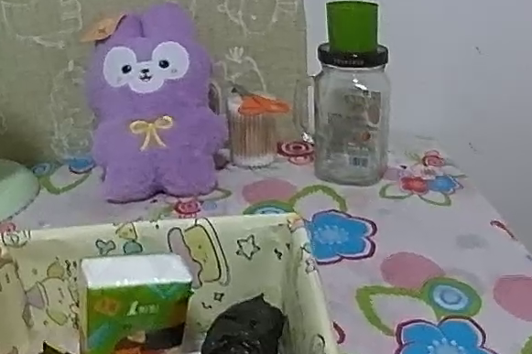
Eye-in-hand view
> Does dragging the green tissue pack rightward take it away from the middle of the image?
no
> Suppose a half-photo thumbnail must include the purple plush. Which half, right or left, should it show?
left
> Would someone be mistaken to describe the green tissue pack as bigger than the purple plush?
yes
> When resizing the outline of the green tissue pack to match the purple plush, would a scale factor below 1 be an error?
yes
> Say someone nudges the green tissue pack straight toward the middle of the picture. Would it slide right or left?
right
